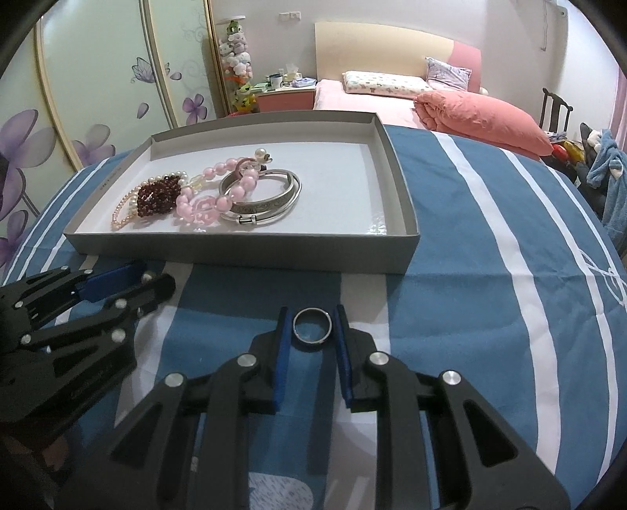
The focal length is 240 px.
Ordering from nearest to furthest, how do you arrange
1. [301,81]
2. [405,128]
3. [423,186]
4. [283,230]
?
[283,230] < [423,186] < [405,128] < [301,81]

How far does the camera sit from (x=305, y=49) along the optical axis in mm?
1443

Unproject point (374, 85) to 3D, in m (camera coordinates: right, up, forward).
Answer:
(0.418, 1.152, 1.298)

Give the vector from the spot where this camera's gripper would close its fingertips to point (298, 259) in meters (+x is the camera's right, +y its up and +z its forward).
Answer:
(-0.009, 0.035, 0.008)

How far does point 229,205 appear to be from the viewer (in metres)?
0.17

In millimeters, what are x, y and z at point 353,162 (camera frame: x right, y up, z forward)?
(41, 92, 225)

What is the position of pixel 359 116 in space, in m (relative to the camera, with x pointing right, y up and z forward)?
(0.055, 0.163, 0.246)

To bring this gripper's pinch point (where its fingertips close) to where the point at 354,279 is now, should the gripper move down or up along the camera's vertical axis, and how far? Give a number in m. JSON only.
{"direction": "up", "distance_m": 0.022}

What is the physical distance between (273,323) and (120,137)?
4.369 ft

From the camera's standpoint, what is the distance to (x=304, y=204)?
0.19m

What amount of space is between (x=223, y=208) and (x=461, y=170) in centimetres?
24.8

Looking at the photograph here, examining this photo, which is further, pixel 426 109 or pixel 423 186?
pixel 426 109

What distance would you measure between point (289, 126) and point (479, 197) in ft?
0.74

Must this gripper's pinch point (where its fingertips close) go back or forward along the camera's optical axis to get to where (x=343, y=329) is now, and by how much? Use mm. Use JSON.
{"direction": "back", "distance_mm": 30}

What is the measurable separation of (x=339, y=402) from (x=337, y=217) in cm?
12.5

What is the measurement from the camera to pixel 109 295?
0.12 m

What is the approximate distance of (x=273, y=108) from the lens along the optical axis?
161.9 centimetres

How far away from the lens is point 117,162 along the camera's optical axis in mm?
321

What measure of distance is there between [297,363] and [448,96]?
1.24 m

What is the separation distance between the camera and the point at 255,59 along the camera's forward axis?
1508 mm

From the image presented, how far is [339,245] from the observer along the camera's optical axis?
123 mm

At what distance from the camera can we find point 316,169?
0.719 ft

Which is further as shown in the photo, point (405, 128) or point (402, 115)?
point (402, 115)

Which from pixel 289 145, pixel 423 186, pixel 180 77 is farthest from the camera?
pixel 180 77

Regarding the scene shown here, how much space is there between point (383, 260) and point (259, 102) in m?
1.94

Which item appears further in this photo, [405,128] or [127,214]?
[405,128]

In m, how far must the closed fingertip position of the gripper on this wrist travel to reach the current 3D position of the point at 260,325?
0.03
